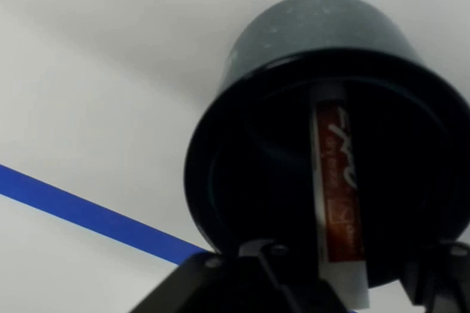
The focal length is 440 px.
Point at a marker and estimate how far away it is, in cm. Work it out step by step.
Location: (337, 193)
Edge pixels: (314, 199), (359, 195)
Apparent span = sqrt((359 - 314)**2 + (199 - 195)**2) = 45 px
Real span ~ 1.7 cm
Depth = focal length * real span / apparent span = 440 * 1.7 / 45 = 16.6 cm
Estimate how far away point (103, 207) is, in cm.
28.3
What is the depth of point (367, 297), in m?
0.161
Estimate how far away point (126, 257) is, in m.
0.310
